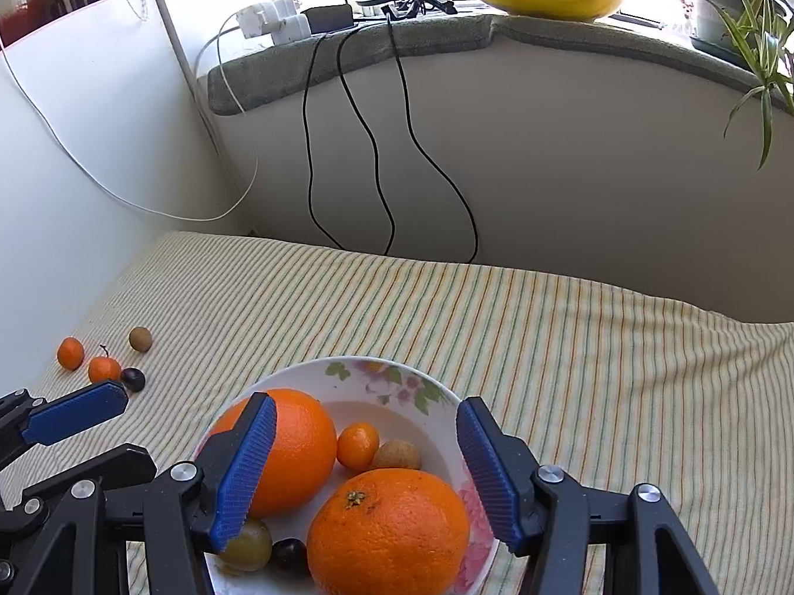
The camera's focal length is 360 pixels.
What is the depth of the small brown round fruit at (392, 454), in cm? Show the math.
Physical size: about 2.3 cm
Endpoints: (374, 454), (419, 454)
Apparent size = 419 - 374 = 45 px
Distance from the camera = focal length * physical size / apparent size = 360 * 2.3 / 45 = 18.4 cm
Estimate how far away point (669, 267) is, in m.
0.320
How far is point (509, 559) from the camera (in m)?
0.140
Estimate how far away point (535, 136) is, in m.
0.311
